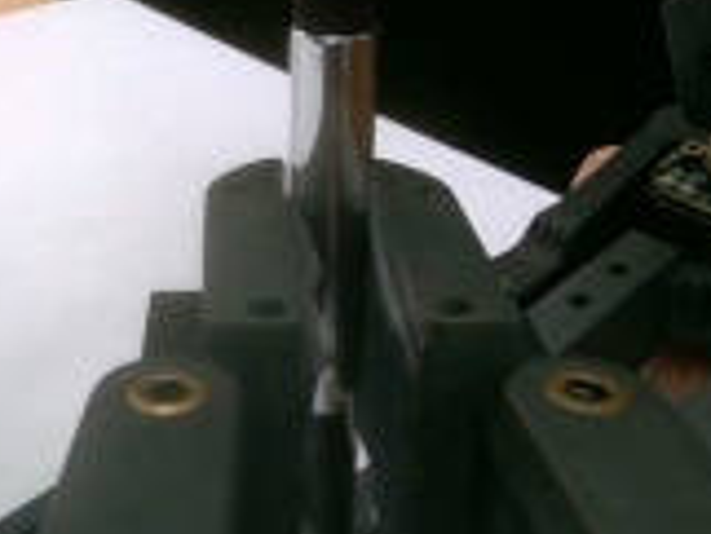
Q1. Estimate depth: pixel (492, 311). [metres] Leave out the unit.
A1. 0.076

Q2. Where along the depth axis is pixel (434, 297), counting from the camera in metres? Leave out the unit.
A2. 0.078

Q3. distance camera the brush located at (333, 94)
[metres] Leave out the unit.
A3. 0.088

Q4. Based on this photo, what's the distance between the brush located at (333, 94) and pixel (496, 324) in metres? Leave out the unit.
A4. 0.027

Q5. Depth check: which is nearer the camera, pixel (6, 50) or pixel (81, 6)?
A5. pixel (6, 50)

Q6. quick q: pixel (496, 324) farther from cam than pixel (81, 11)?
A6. No

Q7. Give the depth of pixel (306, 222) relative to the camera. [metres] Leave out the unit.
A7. 0.090

